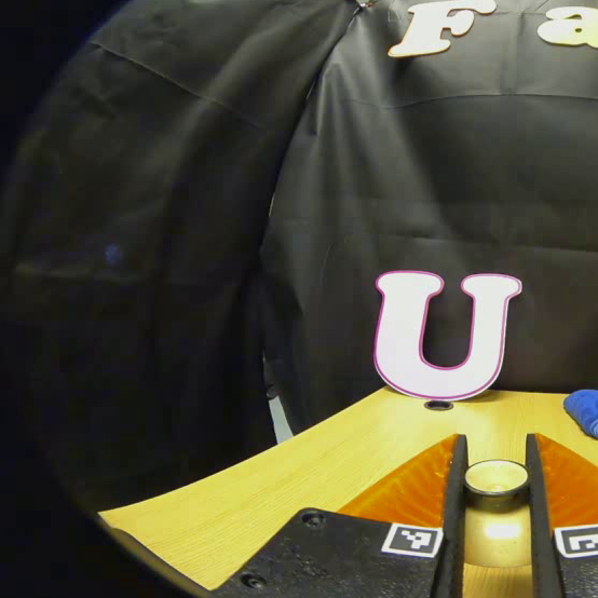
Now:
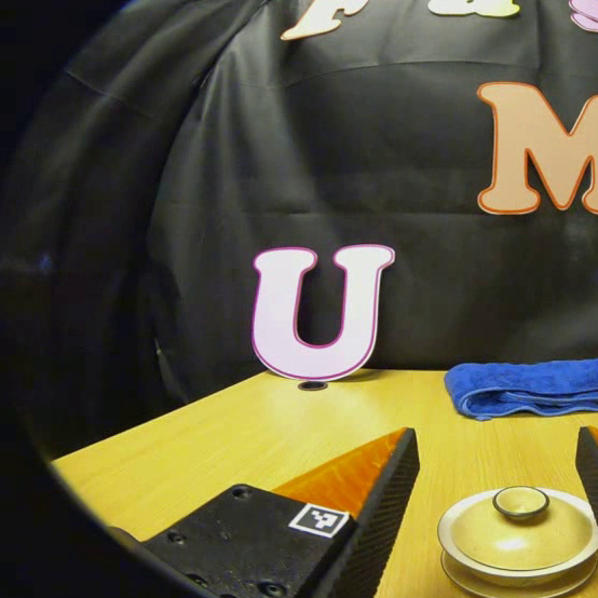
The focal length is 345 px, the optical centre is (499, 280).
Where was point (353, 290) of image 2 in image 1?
[481, 317]
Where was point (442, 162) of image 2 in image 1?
[569, 199]
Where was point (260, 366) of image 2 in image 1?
[380, 384]
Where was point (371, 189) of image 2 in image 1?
[502, 220]
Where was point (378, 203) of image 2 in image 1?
[506, 235]
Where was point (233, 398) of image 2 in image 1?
[366, 417]
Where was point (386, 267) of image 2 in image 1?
[514, 296]
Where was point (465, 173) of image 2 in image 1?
[592, 211]
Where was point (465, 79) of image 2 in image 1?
[589, 117]
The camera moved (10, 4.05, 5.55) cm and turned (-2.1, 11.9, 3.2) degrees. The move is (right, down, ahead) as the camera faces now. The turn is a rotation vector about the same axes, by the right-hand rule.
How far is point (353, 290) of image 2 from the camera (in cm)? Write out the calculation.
Match in image 1: (481, 317)
Lens distortion: too large to triangulate
Estimated depth ≈ 60.2 cm
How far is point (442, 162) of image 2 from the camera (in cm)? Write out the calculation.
Match in image 1: (569, 199)
Lens distortion: too large to triangulate
Estimated depth ≈ 60.9 cm
